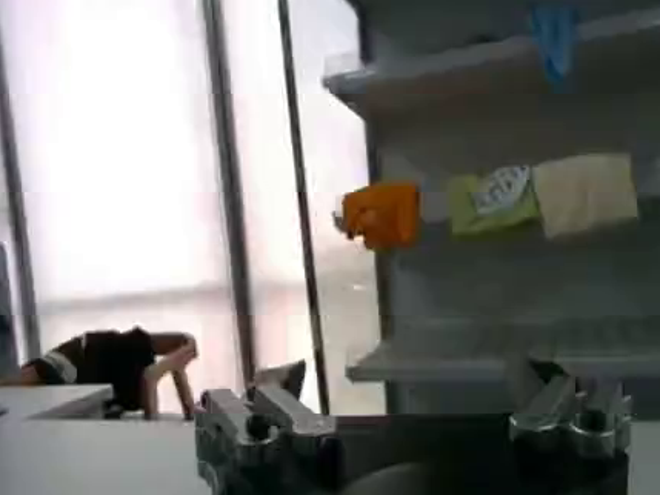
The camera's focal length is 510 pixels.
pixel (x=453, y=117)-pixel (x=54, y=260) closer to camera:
pixel (x=453, y=117)
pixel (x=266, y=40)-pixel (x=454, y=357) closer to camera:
pixel (x=454, y=357)
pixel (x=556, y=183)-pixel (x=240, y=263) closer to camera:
pixel (x=556, y=183)
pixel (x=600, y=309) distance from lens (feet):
4.3
